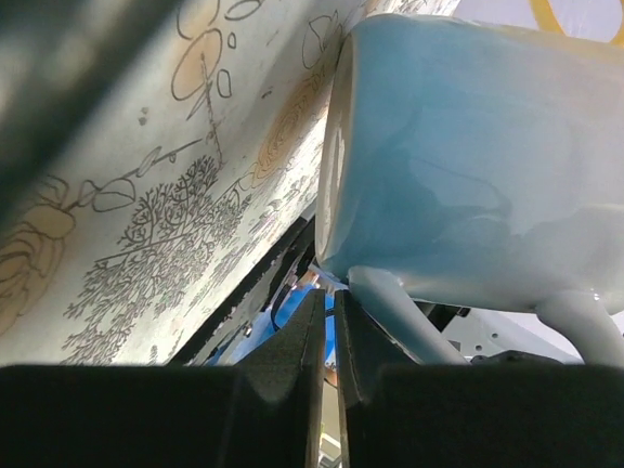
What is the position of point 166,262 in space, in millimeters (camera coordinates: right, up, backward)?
(-36, -7, -117)

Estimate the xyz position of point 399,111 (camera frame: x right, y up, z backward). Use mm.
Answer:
(21, 29, -108)

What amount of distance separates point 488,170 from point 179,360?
0.173 meters

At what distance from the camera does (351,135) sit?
4.30 inches

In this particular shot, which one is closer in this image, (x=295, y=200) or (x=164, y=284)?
(x=164, y=284)

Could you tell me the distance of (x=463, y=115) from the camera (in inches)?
4.23

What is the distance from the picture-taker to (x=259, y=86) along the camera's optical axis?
0.104m

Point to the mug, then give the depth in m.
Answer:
[516, 164], 0.108 m

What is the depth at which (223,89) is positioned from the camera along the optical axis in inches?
3.48

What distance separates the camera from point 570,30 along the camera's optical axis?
57.3cm

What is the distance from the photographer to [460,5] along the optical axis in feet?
1.969

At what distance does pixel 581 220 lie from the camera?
11.1cm

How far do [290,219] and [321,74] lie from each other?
0.145 metres

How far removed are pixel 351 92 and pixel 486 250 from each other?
51 mm

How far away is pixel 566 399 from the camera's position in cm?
3.1

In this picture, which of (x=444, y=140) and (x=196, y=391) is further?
(x=444, y=140)

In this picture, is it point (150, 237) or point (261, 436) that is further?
point (150, 237)

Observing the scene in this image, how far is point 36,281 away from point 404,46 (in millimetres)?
92
